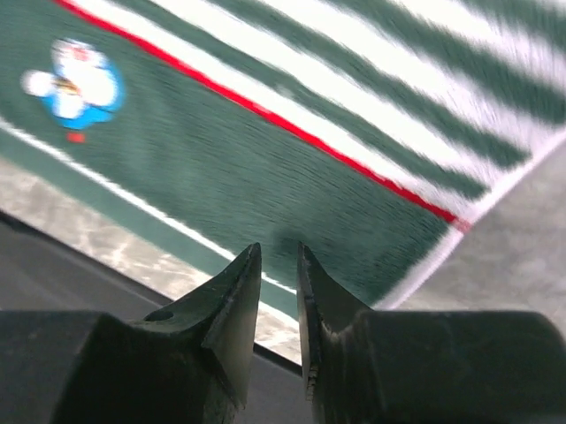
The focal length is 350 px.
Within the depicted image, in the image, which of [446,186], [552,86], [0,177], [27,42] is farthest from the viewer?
[0,177]

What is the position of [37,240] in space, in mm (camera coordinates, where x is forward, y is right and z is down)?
(248, -183, 22)

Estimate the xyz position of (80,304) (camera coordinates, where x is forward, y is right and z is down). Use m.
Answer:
(0.269, -0.163, 0.074)

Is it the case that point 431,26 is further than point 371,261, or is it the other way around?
point 371,261

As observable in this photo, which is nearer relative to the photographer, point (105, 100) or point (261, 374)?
point (105, 100)

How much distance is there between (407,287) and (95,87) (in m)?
0.168

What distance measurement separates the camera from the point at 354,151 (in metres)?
0.132

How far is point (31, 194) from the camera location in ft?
0.738

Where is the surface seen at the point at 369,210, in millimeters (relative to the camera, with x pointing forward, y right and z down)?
(144, 33, 0)

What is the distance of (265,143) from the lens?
14.2 cm

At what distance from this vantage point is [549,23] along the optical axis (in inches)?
3.76

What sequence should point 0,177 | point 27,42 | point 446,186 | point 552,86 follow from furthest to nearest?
point 0,177, point 27,42, point 446,186, point 552,86

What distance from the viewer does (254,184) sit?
0.154 m

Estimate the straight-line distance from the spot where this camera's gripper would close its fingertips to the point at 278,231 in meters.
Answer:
0.016

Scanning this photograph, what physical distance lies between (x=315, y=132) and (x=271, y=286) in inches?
3.53

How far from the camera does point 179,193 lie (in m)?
0.170

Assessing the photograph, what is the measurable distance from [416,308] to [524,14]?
12.2 cm

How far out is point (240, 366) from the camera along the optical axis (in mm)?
110

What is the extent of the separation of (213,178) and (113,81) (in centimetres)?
6.0

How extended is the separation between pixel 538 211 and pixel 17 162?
0.817ft

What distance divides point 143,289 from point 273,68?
0.177 m

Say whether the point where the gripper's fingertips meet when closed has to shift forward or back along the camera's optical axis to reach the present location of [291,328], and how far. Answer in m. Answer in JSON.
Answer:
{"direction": "forward", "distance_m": 0.052}

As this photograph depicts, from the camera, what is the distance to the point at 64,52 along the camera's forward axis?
0.151 meters

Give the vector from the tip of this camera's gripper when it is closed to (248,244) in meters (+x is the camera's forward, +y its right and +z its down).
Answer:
(0.024, -0.016, -0.002)

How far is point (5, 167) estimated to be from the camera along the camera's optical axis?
21.9cm

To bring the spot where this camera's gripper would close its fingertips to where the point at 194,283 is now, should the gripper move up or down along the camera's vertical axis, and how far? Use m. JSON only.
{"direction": "down", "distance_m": 0.027}

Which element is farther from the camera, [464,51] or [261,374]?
[261,374]
